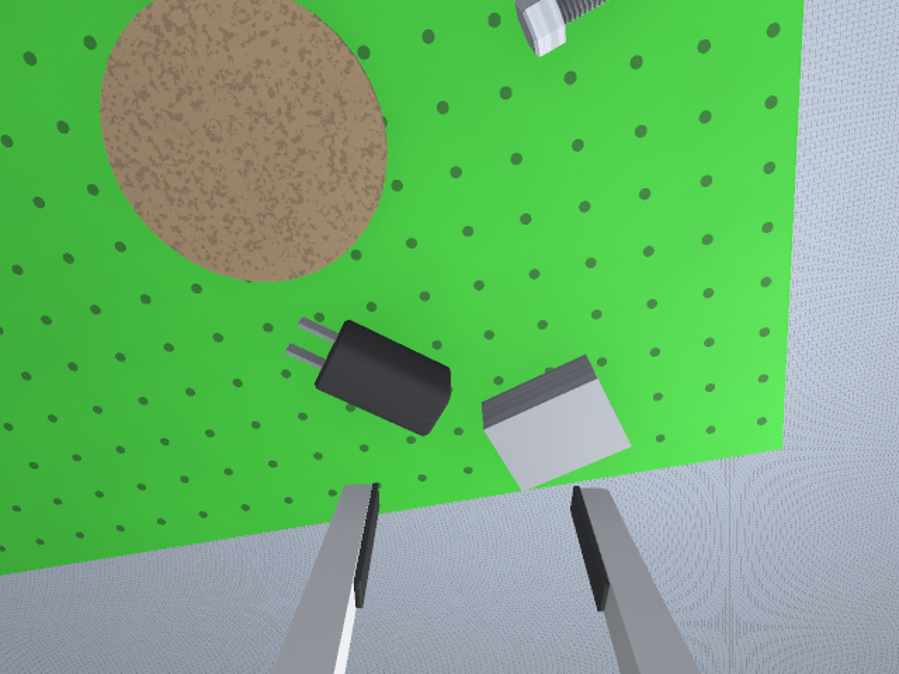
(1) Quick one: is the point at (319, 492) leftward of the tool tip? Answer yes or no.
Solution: Yes
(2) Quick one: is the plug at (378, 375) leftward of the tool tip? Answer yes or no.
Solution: Yes
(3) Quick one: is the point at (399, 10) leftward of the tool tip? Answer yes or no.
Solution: Yes
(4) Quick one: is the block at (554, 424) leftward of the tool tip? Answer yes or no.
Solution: No
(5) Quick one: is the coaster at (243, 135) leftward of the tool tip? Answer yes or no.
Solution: Yes
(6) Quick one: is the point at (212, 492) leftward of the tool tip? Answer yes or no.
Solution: Yes
